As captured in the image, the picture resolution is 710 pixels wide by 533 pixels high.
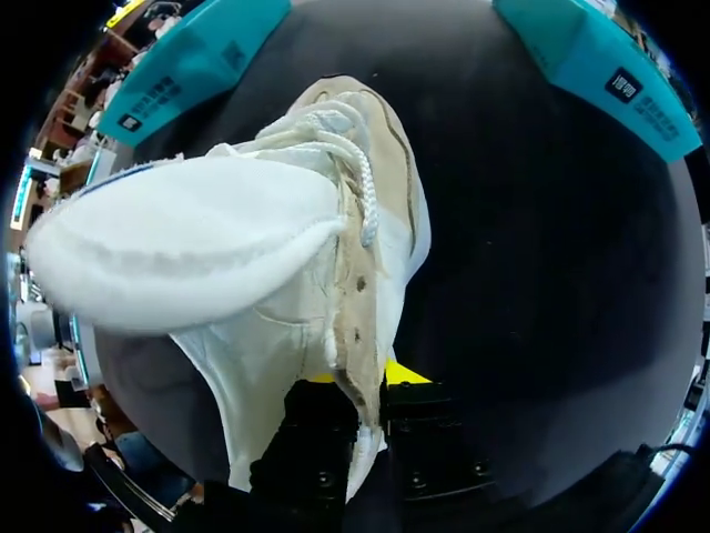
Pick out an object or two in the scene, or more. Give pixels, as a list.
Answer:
- shoe [267,255]

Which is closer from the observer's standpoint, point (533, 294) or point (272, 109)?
point (533, 294)

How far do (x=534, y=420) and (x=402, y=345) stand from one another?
151 millimetres

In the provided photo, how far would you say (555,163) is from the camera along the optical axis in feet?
0.488

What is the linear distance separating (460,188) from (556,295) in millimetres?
119

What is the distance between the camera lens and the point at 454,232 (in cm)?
16.1

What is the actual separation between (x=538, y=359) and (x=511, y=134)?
7.75 inches

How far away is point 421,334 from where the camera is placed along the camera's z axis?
0.529 feet

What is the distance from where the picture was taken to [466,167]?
16.2 centimetres

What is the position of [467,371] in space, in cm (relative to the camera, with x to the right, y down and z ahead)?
(7.3, 7.4, 15.5)

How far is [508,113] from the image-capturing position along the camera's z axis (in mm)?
157

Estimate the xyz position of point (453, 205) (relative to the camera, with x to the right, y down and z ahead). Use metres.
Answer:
(0.062, -0.050, 0.162)

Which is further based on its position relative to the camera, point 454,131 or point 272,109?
point 272,109

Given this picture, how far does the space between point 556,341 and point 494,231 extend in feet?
0.358

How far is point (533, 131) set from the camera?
0.153m

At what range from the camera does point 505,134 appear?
15.7cm

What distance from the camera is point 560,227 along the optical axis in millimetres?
147
